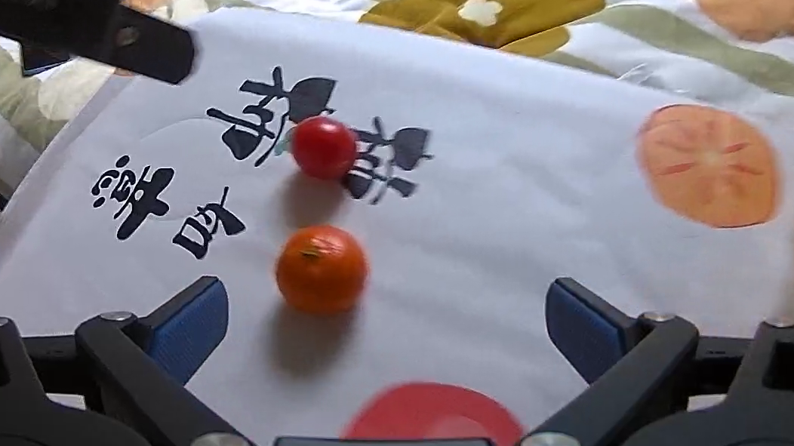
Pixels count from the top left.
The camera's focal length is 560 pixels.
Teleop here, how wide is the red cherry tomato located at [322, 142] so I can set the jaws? 3.2 cm
